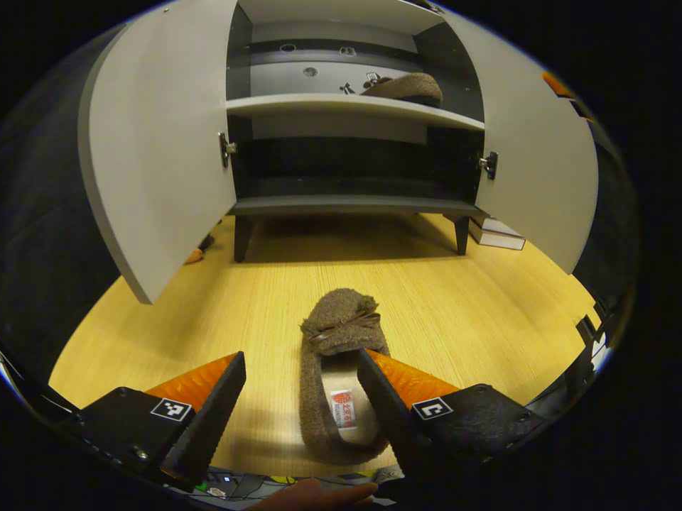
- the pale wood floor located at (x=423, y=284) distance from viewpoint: 36.0 cm
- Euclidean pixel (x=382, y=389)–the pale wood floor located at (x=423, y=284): 28.7 cm
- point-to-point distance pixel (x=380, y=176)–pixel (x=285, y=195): 30.5 cm
